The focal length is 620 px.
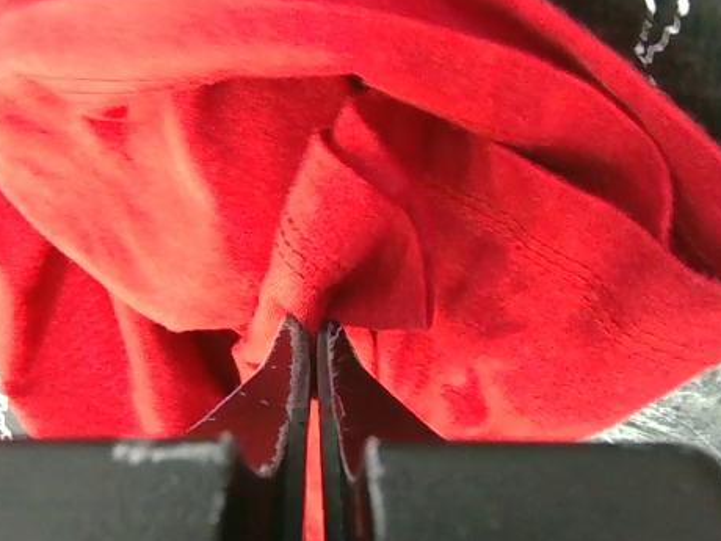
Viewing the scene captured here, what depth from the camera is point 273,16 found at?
0.111 m

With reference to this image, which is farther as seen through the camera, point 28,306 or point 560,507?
point 28,306

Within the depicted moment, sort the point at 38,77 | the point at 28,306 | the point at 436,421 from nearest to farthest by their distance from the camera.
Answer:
the point at 38,77 < the point at 436,421 < the point at 28,306

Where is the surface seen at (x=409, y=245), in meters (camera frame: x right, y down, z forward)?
(0.010, -0.005, 0.130)

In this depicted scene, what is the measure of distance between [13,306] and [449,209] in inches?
5.77

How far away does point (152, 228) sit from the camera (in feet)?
0.494

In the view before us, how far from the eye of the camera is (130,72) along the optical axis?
4.90 inches

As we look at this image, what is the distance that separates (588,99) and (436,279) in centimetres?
5.0

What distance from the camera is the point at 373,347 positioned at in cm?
15.0

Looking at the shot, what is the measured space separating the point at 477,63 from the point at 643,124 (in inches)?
1.23

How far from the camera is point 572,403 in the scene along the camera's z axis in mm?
139

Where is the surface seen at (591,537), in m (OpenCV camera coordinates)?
(0.012, 0.014, 0.032)

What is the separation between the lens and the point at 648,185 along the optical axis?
4.43 inches

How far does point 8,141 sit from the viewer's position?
157 millimetres

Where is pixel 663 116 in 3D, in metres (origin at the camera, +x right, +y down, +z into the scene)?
(0.052, -0.026, 0.107)

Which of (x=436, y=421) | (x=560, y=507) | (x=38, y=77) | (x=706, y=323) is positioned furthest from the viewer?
(x=436, y=421)

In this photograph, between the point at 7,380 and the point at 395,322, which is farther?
the point at 7,380

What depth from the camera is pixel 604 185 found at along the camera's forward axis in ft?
0.386

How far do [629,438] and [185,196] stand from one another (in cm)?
12.4

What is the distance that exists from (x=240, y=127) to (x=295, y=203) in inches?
0.87

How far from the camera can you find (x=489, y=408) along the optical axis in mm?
151

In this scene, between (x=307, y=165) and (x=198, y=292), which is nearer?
(x=307, y=165)

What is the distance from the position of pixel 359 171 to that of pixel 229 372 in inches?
3.78
